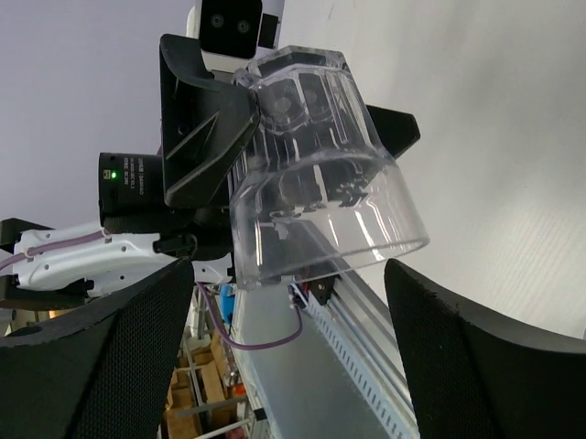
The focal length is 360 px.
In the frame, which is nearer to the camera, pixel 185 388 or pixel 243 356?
pixel 243 356

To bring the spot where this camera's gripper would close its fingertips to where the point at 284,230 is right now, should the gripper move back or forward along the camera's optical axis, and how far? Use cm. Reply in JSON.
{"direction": "back", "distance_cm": 2.3}

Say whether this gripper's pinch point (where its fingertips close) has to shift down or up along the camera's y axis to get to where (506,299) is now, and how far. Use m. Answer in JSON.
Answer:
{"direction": "down", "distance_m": 0.050}

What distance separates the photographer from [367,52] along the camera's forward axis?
45.9 centimetres

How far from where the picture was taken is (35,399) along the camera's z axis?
0.059 m

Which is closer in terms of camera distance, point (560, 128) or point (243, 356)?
point (560, 128)

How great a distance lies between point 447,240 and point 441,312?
29.0cm

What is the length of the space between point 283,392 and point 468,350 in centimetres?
76.4

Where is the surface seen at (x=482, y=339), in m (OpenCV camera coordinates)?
(0.038, 0.024, 0.071)

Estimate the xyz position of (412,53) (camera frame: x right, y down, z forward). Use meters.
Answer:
(0.129, -0.181, 0.387)

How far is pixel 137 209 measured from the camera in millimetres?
254

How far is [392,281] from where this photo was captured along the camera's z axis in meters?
0.135

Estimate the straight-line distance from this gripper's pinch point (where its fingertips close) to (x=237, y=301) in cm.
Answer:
94.5

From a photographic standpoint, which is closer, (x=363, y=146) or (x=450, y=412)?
(x=450, y=412)

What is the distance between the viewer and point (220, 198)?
190 mm

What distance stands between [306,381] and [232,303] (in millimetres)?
503

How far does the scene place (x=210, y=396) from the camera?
151.20 inches

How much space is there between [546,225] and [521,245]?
2.6 cm

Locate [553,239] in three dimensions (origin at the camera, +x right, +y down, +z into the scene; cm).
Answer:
(19.5, 1.5, 26.6)

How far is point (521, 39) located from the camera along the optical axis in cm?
28.2

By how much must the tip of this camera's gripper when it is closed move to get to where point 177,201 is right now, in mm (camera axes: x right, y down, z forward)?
(-54, -27, 25)

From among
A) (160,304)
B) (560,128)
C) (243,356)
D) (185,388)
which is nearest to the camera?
(160,304)

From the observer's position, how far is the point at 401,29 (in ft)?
1.319

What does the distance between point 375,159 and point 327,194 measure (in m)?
0.022

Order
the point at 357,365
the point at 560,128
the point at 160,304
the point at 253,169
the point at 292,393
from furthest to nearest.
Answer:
the point at 292,393
the point at 357,365
the point at 560,128
the point at 253,169
the point at 160,304

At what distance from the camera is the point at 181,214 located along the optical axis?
10.86 inches

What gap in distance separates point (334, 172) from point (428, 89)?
0.301 metres
